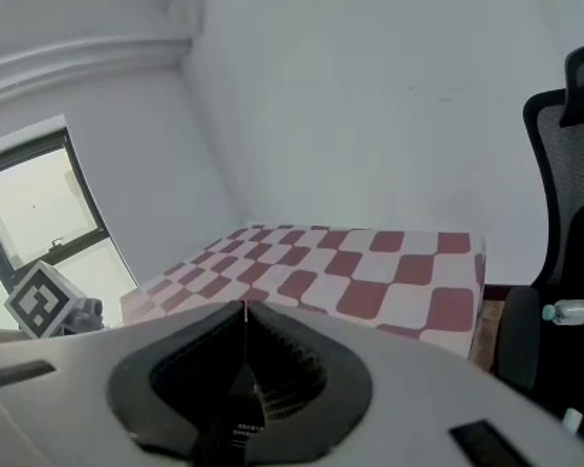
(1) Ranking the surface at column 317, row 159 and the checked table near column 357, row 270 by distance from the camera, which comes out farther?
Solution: I'd go with the surface at column 317, row 159.
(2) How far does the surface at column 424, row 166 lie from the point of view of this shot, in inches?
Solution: Approximately 34.2 inches.
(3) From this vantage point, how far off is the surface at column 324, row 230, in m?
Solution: Estimated at 0.635 metres.
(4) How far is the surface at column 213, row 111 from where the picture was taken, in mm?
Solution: Somewhere near 1404 millimetres.
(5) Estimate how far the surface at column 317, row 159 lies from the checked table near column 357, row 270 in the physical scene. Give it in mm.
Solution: Roughly 865 millimetres in a straight line.
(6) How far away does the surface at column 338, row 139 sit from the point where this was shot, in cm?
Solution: Looks like 102.7 centimetres.
